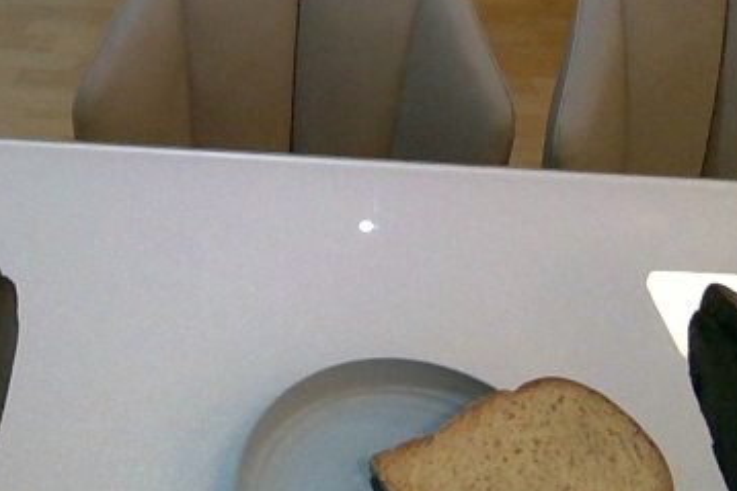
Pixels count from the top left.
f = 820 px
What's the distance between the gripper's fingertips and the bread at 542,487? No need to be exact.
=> approx 39 cm
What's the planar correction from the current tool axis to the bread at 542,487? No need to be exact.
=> 13 cm to the right, 31 cm down
